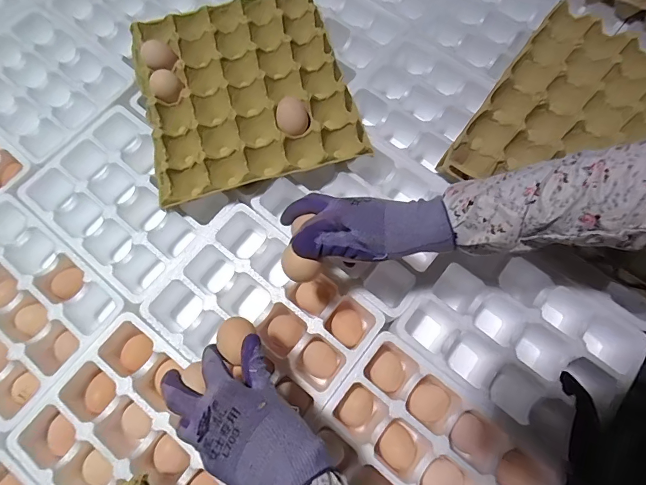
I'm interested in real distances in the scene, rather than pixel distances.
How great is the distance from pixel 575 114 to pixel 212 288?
0.51 metres

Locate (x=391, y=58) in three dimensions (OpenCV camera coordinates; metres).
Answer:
(0.106, -0.286, 0.592)

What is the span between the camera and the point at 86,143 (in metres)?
0.54

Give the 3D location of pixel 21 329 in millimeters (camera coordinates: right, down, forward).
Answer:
(-380, 109, 485)

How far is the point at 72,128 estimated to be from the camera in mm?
550

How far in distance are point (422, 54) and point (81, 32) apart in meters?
0.54

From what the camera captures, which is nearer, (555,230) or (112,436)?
(555,230)

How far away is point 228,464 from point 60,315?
30.2cm

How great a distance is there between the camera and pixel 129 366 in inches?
18.47

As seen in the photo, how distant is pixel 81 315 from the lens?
501 mm

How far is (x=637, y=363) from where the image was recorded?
447mm

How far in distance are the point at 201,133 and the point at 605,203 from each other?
1.446 feet

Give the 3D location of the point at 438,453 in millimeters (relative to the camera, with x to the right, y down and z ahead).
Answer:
(125, 227, 422)

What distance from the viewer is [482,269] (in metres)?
0.49

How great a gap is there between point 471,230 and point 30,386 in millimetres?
525

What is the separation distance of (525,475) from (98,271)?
1.784ft

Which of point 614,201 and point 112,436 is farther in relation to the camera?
point 112,436

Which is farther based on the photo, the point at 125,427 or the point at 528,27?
the point at 528,27

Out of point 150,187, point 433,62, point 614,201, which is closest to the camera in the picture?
point 614,201

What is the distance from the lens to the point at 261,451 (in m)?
0.29

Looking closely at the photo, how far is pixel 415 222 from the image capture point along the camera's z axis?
1.109ft

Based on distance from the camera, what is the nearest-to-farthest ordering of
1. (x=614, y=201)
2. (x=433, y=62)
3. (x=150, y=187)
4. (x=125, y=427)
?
(x=614, y=201), (x=125, y=427), (x=150, y=187), (x=433, y=62)

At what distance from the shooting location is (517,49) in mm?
603
